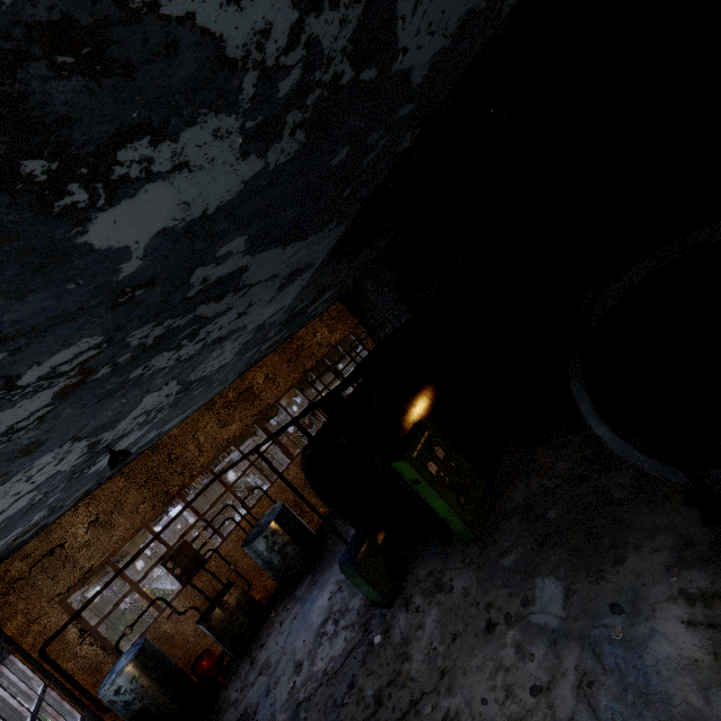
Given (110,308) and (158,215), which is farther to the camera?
(110,308)

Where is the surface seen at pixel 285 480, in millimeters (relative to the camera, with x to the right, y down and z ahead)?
(-2031, 3253, 9773)

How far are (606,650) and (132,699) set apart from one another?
36.9ft

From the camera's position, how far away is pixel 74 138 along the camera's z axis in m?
1.94

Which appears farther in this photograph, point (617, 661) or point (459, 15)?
point (617, 661)

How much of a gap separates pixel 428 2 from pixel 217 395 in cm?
1434

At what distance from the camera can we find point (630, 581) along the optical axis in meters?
4.96

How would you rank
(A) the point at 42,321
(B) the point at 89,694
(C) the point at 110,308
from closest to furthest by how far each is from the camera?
(A) the point at 42,321, (C) the point at 110,308, (B) the point at 89,694

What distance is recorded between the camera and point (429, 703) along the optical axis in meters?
5.67

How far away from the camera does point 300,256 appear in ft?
23.7

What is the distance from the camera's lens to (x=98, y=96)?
6.11 feet

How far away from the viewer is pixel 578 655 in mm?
4727

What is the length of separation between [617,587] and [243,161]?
23.0 feet

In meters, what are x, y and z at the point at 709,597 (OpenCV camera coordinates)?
(4.09, 2.78, 4.23)

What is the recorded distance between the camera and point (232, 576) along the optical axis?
1270cm

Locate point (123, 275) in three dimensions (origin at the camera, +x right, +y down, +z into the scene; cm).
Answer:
(-216, -78, 329)

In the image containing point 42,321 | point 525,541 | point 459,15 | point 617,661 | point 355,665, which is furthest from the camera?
point 355,665

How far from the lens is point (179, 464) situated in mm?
13281

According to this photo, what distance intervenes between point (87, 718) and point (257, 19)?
45.9ft

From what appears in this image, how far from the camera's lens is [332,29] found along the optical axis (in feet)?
9.00

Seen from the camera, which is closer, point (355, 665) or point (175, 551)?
point (355, 665)

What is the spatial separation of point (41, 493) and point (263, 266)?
21.1ft

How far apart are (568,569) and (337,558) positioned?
784 cm
